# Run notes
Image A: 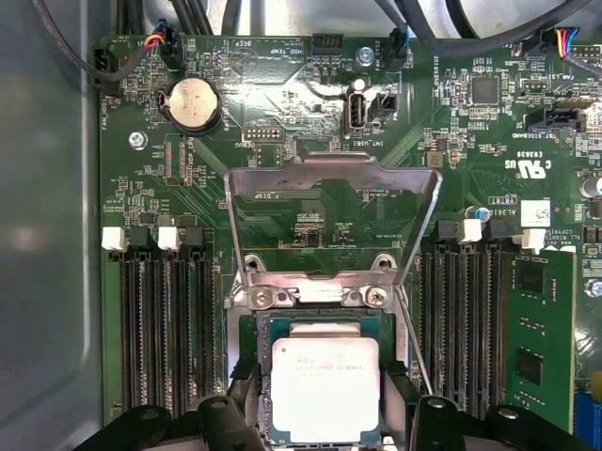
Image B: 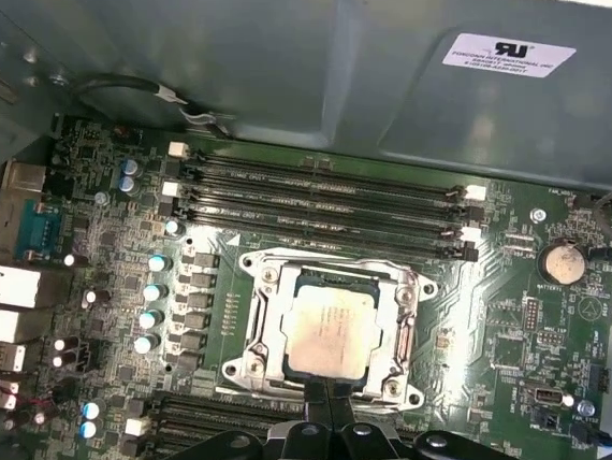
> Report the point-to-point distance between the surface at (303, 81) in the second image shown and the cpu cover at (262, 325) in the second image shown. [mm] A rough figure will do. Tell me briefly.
Roughly 118 millimetres in a straight line.
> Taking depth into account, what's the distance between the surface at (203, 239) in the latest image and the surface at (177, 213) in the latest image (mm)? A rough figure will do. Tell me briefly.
The distance is about 20 millimetres.
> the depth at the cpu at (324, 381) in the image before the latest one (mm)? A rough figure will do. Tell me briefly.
Estimated at 147 millimetres.
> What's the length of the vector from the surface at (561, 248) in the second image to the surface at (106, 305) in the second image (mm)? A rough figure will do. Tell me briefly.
Somewhere around 235 millimetres.
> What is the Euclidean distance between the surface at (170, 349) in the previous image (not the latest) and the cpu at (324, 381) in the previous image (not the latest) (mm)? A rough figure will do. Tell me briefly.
They're about 64 millimetres apart.
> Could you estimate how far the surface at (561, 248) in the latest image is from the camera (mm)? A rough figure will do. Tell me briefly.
It's about 217 millimetres away.
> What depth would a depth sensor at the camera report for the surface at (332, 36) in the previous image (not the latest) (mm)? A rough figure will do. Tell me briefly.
Around 151 millimetres.
